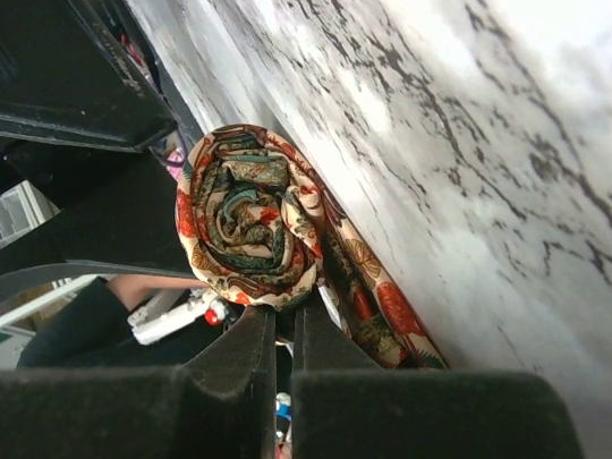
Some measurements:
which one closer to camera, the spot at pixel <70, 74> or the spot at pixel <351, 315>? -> The spot at pixel <70, 74>.
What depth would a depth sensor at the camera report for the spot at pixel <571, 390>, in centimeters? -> About 6.2 cm.
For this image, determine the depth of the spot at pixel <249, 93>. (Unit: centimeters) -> About 14.8 cm.
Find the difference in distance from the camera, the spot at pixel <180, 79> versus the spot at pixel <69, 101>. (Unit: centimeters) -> About 21.5 cm.
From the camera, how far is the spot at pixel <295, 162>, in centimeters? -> About 12.9 cm.
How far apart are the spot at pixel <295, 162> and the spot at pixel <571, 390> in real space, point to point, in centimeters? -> About 9.0 cm.
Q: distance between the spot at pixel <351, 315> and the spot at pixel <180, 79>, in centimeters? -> About 25.1 cm.
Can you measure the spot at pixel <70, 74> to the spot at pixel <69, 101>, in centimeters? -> About 0.7 cm.
